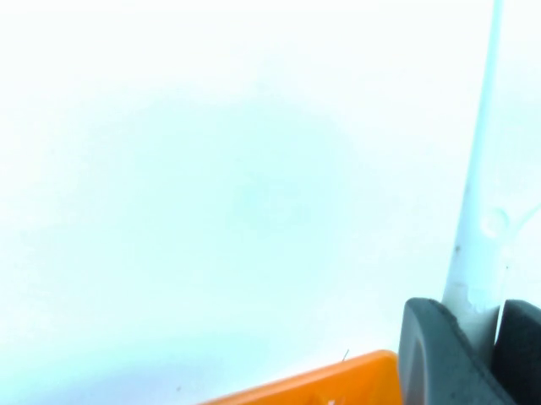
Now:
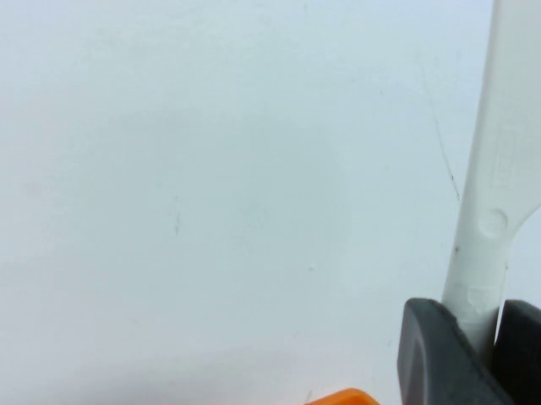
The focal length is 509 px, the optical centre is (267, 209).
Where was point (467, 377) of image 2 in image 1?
on the gripper
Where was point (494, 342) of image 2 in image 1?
on the gripper
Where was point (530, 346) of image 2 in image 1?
on the gripper
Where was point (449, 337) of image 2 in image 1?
on the gripper
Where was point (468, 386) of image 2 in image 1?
on the gripper
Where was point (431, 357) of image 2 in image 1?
on the gripper
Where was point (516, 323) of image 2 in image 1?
on the gripper
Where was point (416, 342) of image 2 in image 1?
on the gripper
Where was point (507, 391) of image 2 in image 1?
on the gripper
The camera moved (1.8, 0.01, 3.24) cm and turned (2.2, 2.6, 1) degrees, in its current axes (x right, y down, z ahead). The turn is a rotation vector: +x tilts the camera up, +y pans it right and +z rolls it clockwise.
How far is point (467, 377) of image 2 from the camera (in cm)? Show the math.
Match in image 1: it moves with the camera, so can't triangulate
Estimated depth ≈ 7.9 cm
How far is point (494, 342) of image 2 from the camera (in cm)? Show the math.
Match in image 1: it moves with the camera, so can't triangulate
Estimated depth ≈ 11.2 cm
